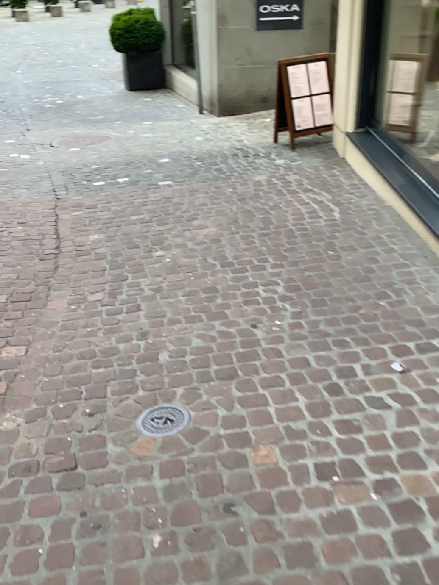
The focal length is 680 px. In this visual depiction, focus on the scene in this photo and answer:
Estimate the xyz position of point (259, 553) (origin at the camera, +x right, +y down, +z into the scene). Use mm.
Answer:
(113, 733, 1960)

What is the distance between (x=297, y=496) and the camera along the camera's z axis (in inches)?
85.1

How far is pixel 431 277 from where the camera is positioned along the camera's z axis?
3567 millimetres

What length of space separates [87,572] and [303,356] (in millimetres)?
1335

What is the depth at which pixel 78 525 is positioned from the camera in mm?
2099

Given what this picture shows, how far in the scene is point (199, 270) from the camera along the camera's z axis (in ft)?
12.6

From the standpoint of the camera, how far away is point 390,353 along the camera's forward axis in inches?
114

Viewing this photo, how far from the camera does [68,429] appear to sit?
8.36ft

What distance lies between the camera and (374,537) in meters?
1.99

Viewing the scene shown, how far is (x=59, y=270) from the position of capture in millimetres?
3971

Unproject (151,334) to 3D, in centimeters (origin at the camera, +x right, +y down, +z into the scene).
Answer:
(-32, 20, 320)

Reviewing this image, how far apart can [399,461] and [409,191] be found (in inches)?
97.5

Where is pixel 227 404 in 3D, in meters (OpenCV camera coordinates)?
(0.03, 0.43, 2.65)

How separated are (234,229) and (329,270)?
3.07 feet

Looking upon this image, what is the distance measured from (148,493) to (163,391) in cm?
60

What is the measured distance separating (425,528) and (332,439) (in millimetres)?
473

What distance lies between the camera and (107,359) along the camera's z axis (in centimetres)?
301
